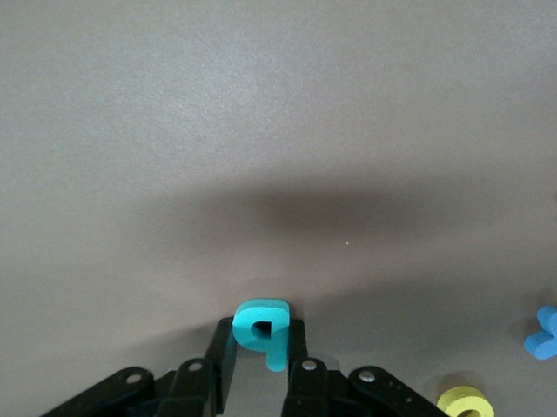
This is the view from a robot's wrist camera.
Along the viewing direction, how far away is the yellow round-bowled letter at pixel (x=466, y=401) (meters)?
Maybe 0.157 meters.
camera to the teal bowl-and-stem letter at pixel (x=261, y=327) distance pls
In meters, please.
About 0.155 meters.
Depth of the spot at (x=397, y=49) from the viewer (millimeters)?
It's roughly 135 millimeters from the lens.
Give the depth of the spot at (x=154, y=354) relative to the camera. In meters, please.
About 0.158 meters.
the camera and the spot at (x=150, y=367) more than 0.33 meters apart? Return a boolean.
false
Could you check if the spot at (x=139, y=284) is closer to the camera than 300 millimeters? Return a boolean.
true
